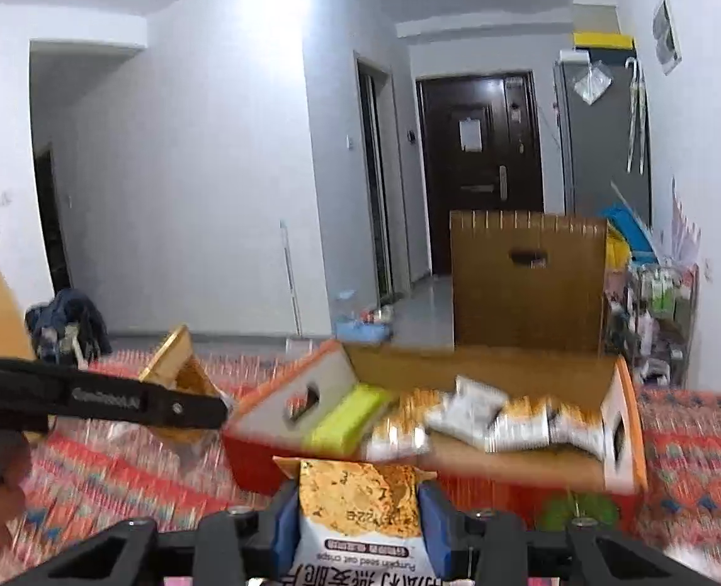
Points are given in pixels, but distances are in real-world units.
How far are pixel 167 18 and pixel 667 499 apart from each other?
12.567 ft

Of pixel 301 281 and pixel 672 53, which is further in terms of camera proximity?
pixel 301 281

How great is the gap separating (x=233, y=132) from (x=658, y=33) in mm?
2516

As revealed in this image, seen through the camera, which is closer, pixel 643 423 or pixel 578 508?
pixel 578 508

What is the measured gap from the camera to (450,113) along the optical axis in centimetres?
440.5

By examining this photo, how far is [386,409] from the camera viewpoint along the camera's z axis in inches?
19.70

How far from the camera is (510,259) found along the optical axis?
1.091 m

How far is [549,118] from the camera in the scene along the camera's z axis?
403.3 cm

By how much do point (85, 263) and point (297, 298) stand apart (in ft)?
7.503

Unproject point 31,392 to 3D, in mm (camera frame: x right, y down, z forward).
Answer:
(-132, 33, 151)

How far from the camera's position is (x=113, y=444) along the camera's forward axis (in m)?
0.475

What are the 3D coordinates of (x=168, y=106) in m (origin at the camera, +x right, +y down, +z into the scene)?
(-1.372, -1.418, 3.034)

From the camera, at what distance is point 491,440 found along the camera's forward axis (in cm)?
40.8

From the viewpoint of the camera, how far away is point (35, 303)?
232.3cm

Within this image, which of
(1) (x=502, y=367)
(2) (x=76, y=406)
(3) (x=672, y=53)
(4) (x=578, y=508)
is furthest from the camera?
(3) (x=672, y=53)

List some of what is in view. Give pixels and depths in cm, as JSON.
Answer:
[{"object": "oat crisp packet", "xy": [360, 530], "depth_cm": 10.7}]

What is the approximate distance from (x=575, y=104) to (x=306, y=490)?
116.45 inches

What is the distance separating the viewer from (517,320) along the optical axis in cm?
108.7
